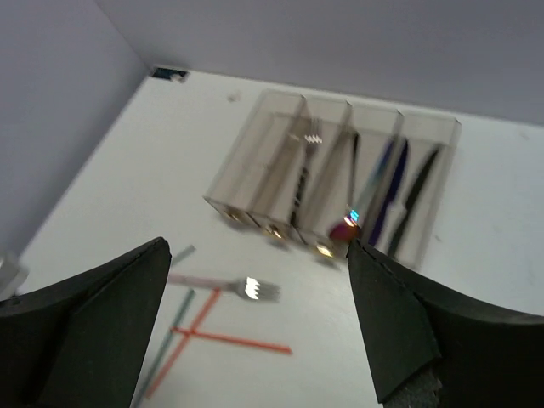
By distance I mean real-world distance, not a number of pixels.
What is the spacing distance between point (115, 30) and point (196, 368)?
0.73m

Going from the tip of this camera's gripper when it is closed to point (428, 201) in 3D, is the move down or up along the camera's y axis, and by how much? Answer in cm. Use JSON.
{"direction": "up", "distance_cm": 2.7}

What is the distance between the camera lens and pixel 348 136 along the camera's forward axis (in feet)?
1.86

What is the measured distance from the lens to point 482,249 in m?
0.43

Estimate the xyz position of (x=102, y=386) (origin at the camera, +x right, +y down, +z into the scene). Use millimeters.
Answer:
(-47, 49, 91)

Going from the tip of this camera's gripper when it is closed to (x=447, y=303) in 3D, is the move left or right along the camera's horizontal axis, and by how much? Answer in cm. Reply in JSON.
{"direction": "right", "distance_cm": 4.7}

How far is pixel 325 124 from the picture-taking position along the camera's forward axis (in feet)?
1.94

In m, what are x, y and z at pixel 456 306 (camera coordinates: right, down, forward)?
(0.042, 0.022, 0.076)

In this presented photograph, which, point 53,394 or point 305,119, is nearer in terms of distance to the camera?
point 53,394

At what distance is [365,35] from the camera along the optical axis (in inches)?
19.14

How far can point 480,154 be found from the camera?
49.0cm

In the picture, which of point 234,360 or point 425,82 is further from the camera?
point 425,82

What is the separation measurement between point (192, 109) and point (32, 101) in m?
0.31

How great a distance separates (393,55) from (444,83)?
88 millimetres

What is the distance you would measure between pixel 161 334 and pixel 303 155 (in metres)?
0.37

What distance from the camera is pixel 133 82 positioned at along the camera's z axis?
2.694ft

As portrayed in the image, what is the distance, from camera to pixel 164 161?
66.6 centimetres

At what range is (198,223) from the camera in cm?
57.8

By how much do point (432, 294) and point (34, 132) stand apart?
79.6 centimetres

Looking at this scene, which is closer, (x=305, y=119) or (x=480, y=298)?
(x=480, y=298)

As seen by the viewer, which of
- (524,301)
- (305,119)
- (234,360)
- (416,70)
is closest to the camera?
(524,301)

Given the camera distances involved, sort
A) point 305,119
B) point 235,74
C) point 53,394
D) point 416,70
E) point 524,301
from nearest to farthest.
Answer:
point 53,394, point 524,301, point 416,70, point 305,119, point 235,74

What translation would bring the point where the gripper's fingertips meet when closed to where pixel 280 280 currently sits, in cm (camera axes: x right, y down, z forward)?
(1.8, 8.9, 34.4)

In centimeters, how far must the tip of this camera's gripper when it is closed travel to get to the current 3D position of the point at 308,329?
34.2

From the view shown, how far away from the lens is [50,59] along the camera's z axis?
648 mm

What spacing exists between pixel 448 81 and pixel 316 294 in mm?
371

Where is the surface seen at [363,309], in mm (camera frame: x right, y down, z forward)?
(34, 38, 125)
